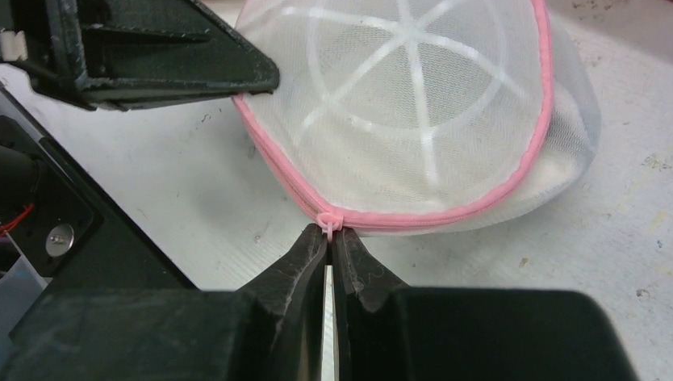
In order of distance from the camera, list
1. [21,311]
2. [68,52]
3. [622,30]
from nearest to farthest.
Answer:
[68,52] < [622,30] < [21,311]

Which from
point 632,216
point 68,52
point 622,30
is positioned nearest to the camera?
point 68,52

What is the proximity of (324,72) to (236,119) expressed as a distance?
6.63 inches

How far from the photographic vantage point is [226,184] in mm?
287

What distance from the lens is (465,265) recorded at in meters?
0.225

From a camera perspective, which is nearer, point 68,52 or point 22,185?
point 68,52

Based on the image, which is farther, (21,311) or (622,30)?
(21,311)

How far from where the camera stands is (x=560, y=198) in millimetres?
223

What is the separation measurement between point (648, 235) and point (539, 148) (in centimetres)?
12.3

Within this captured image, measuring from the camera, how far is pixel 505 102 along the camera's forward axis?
145 millimetres

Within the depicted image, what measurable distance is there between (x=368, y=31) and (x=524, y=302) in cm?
14.1

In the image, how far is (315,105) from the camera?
15.6cm

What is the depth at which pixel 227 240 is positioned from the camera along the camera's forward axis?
273mm

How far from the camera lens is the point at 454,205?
14.2 cm

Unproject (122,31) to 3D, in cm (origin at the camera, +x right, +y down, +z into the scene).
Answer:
(-9.0, -6.6, 14.4)

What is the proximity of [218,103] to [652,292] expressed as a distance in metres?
0.337

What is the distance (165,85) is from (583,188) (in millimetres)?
246

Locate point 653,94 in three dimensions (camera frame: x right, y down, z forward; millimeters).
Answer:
(207, -63, 226)

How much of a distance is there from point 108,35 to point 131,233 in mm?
201

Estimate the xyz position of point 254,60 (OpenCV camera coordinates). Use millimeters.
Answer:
(-38, -61, 164)

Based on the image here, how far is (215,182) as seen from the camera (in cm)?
29.1

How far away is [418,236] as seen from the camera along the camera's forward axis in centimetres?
23.8

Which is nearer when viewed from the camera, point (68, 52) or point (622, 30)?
point (68, 52)
